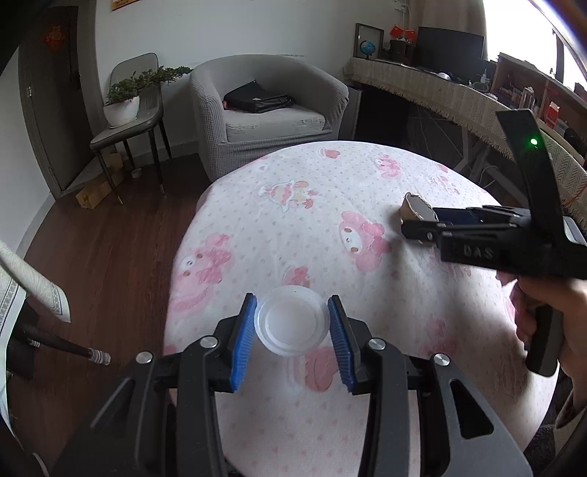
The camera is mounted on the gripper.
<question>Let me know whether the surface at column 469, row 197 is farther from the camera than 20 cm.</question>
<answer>yes</answer>
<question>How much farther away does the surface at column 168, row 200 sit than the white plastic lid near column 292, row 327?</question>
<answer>94.8 cm</answer>
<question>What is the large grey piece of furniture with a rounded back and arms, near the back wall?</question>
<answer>It is an armchair.</answer>
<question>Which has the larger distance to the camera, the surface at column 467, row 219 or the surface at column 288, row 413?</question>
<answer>the surface at column 467, row 219</answer>
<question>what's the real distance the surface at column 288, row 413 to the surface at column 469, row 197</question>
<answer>37.2 cm</answer>
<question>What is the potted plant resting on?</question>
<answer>A chair</answer>
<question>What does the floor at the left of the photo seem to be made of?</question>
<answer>The floor seems to be made of dark brown wood.</answer>
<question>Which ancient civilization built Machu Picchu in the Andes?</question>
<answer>Machu Picchu was built by the Inca civilization.</answer>
